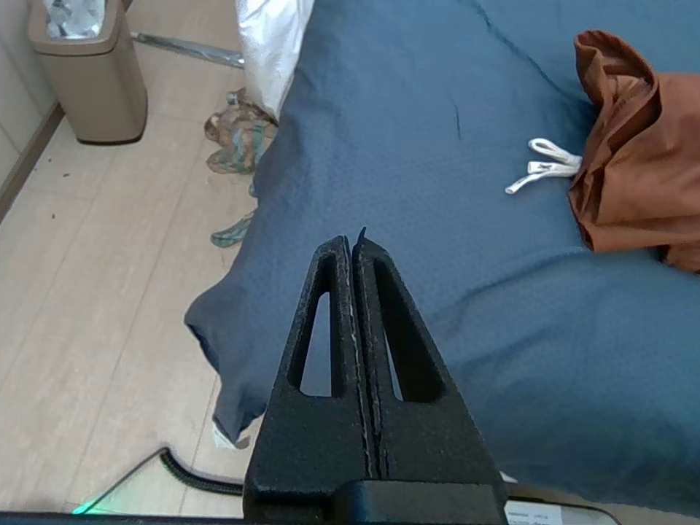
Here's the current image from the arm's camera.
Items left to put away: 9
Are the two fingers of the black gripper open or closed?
They are closed.
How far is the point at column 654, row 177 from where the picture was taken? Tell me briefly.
The distance between the lens and the point at column 654, row 177 is 0.472 metres.
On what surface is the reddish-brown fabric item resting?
It is resting on a large surface covered in blue fabric.
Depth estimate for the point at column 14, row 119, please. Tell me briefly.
The distance between the lens and the point at column 14, row 119 is 0.828 metres.
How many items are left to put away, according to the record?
9 items
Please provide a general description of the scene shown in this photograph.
A black two-fingered gripper extends over a large blue fabric surface, on which a bundle of reddish-brown fabric with a white cord lies to the right. To the left is a light-coloured floor with a beige bin standing near the wall. Some crumpled material and a silvery-white item are visible beside the edge of the blue fabric.
